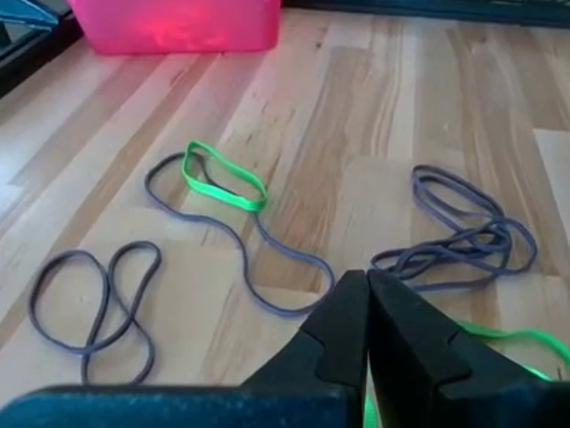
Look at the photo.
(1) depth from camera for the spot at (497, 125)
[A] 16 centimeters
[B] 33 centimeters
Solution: B
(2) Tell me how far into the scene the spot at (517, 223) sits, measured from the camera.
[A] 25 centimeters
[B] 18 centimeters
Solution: A
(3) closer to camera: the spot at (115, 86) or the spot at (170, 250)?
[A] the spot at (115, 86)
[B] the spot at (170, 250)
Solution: B
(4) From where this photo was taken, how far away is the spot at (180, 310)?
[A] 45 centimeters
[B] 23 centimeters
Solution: B
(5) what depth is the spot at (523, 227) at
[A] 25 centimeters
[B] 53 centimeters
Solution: A
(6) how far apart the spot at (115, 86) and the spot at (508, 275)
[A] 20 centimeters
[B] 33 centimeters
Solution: B
